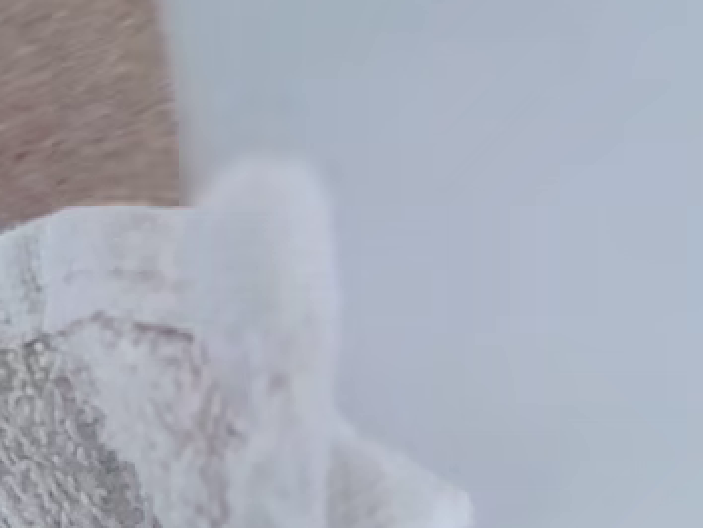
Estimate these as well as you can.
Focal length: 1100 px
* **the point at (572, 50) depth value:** 14 centimeters
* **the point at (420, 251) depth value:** 14 centimeters
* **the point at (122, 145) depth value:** 14 centimeters
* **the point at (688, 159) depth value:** 14 centimeters
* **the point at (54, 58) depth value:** 14 centimeters
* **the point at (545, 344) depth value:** 14 centimeters
